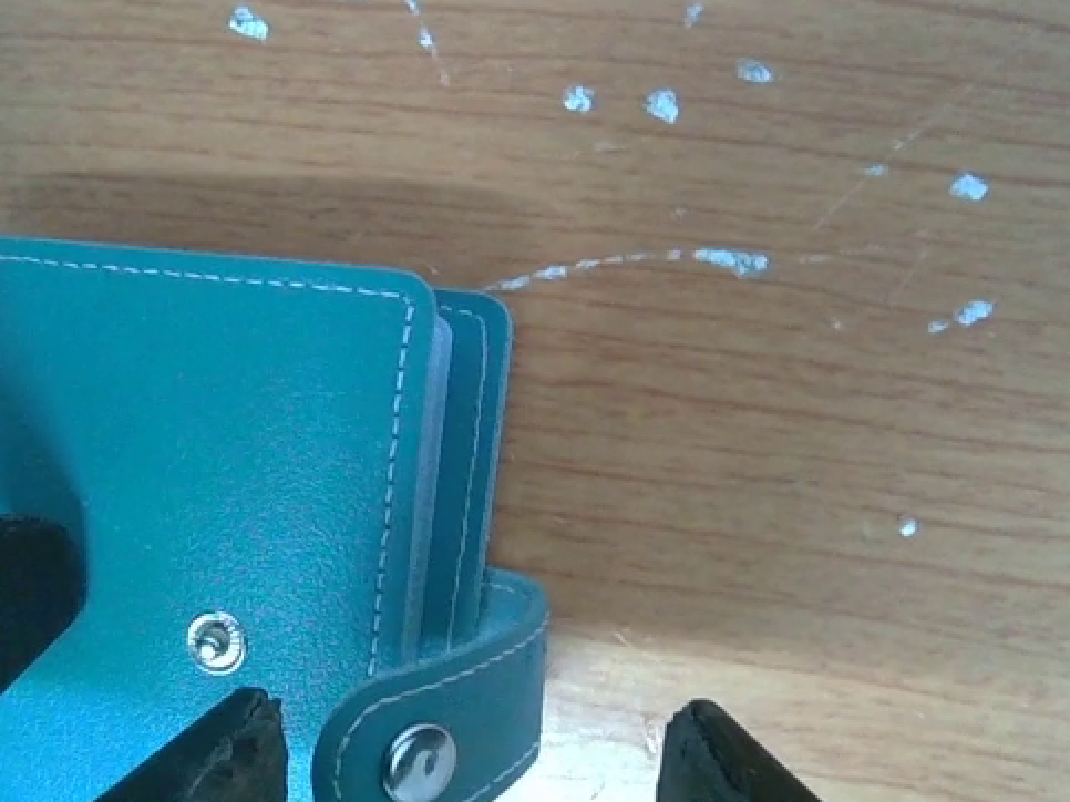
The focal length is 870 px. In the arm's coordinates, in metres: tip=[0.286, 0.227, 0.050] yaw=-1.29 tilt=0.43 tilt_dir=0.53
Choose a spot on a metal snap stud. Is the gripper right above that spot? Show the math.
Metal snap stud: at (417, 772)
Where the gripper would land: (493, 695)
Gap right in the picture ≈ -0.008 m
Gap up in the picture ≈ -0.007 m
Picture right, in the arm's axes = (cos(yaw), sin(yaw)) = (cos(-1.29), sin(-1.29)) = (0.277, -0.961)
Picture up, in the arm's axes = (-sin(yaw), cos(yaw)) = (0.961, 0.277)
Move = gap right × picture right + gap up × picture up = -0.008 × (0.277, -0.961) + (-0.007) × (0.961, 0.277) = (-0.009, 0.006) m
New position = tip + move = (0.286, 0.227) + (-0.009, 0.006) = (0.277, 0.233) m
Distance to move = √((-0.009)² + 0.006²) = 0.011 m
Lined up (within 0.02 m)? 0.011 < 0.02, so yes
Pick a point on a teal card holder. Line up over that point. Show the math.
Teal card holder: at (260, 439)
Where the gripper would land: (493, 695)
Gap right in the picture ≈ -0.032 m
Gap up in the picture ≈ 0.031 m
Picture right, in the arm's axes = (cos(yaw), sin(yaw)) = (cos(-1.29), sin(-1.29)) = (0.277, -0.961)
Picture up, in the arm's axes = (-sin(yaw), cos(yaw)) = (0.961, 0.277)
Move = gap right × picture right + gap up × picture up = -0.032 × (0.277, -0.961) + 0.031 × (0.961, 0.277) = (0.021, 0.039) m
New position = tip + move = (0.286, 0.227) + (0.021, 0.039) = (0.307, 0.266) m
Distance to move = √(0.021² + 0.039²) = 0.044 m
Lined up before the move (within 0.02 m)? 0.044 ≥ 0.02, so no
